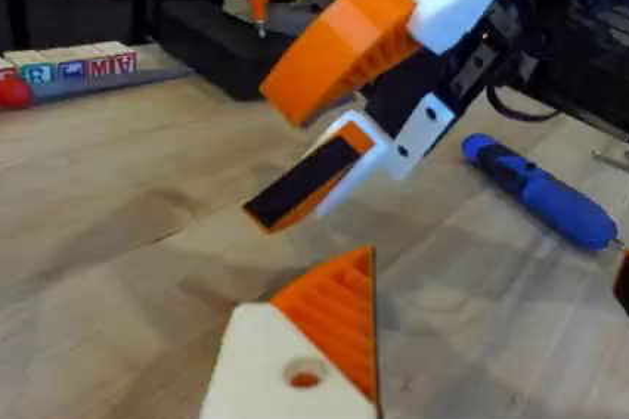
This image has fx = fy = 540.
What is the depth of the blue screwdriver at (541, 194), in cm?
58.0
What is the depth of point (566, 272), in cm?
52.7
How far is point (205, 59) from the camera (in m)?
0.635
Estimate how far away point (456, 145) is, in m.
0.698
